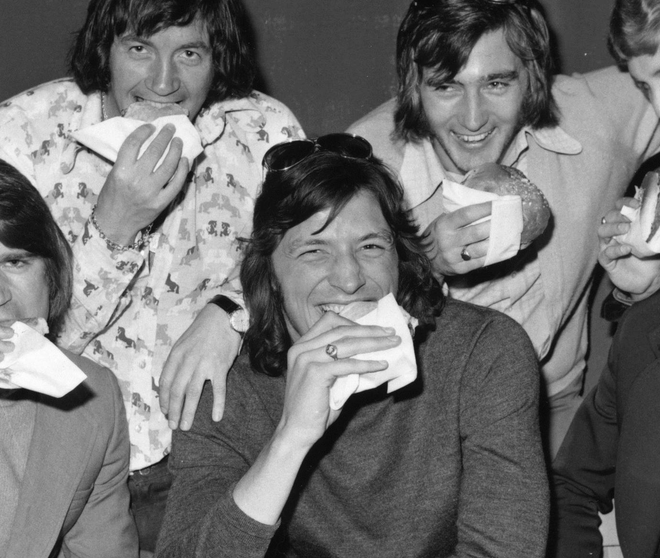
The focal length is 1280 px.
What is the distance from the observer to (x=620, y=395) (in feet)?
9.48

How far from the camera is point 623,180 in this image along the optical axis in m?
3.33

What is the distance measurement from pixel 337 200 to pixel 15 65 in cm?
147

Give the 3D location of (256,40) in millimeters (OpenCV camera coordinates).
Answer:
(-214, -693, 3786)

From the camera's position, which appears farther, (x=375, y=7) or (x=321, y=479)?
(x=375, y=7)

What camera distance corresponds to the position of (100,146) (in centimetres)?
288

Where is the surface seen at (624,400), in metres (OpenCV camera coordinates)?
(0.66, 0.27, 2.86)

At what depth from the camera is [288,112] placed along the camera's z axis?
3.25 meters

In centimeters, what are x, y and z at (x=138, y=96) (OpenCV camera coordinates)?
(-44, -42, 298)

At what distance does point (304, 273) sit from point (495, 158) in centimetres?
71

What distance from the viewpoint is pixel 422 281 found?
2.65 meters

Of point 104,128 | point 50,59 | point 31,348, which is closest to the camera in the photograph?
point 31,348

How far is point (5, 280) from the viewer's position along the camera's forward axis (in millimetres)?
2597

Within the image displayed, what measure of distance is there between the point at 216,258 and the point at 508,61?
83cm

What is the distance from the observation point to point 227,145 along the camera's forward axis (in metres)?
3.13

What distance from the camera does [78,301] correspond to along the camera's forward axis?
2924 mm

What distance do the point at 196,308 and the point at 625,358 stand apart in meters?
1.01

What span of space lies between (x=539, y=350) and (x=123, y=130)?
1.17 metres

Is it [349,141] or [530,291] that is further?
[530,291]

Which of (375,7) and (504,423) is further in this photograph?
(375,7)

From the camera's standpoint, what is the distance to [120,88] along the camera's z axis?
298 centimetres

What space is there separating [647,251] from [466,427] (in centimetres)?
73

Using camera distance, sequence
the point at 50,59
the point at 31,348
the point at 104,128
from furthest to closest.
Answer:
the point at 50,59 > the point at 104,128 > the point at 31,348
